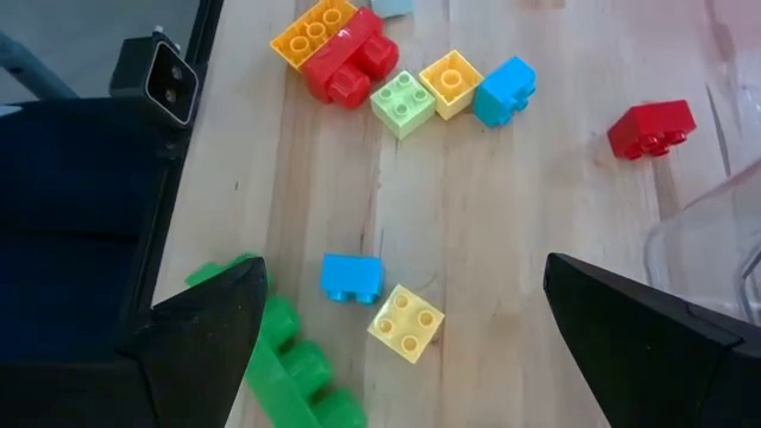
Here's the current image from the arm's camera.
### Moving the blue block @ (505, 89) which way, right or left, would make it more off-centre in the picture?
right

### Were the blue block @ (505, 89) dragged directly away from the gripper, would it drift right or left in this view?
right

